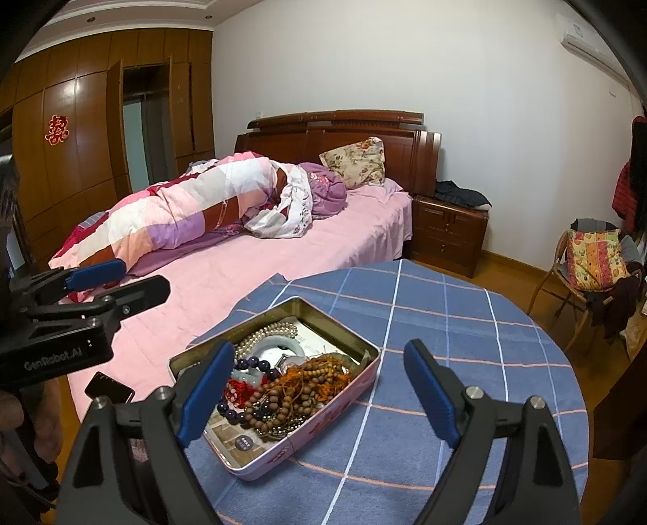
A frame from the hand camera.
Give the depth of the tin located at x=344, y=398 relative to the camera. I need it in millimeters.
221

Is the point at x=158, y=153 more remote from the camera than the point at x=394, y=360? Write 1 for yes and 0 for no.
1

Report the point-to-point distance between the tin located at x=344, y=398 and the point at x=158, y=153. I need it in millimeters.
3388

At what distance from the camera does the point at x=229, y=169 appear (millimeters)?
877

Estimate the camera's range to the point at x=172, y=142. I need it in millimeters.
2180

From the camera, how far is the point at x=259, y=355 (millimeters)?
298

